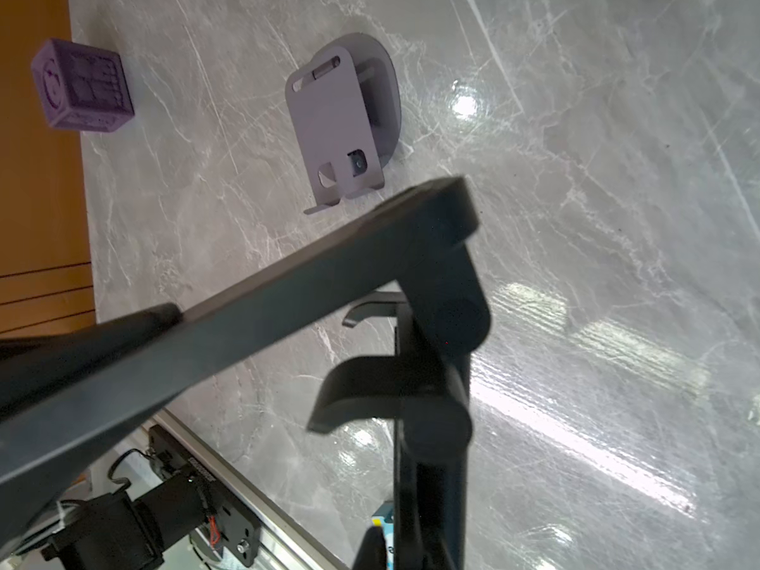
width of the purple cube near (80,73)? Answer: 7.9cm
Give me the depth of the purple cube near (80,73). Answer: 38.2cm
